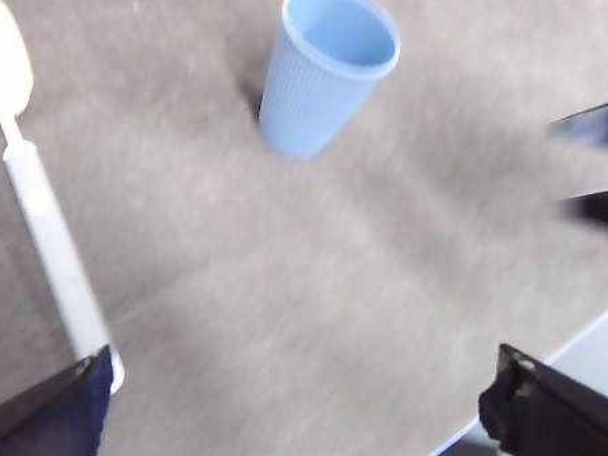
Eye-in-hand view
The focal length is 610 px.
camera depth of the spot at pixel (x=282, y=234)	44.1cm
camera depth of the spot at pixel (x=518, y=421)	12.0cm
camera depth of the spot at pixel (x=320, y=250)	44.4cm
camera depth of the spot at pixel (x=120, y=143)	43.4cm
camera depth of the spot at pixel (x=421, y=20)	64.2cm
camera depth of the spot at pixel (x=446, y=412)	40.9cm
